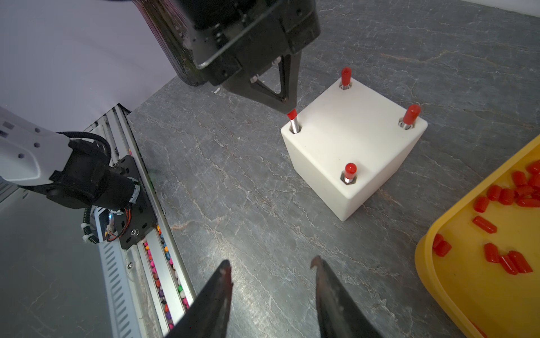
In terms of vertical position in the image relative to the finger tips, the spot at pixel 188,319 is further down.
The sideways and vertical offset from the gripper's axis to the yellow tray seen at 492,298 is 23.1 cm right and 11.9 cm down.
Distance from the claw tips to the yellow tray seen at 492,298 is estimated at 26.6 cm.
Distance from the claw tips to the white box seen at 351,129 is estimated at 16.1 cm.
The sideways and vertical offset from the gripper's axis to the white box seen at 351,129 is 8.4 cm right and 2.8 cm up.
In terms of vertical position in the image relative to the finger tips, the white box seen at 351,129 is further up.
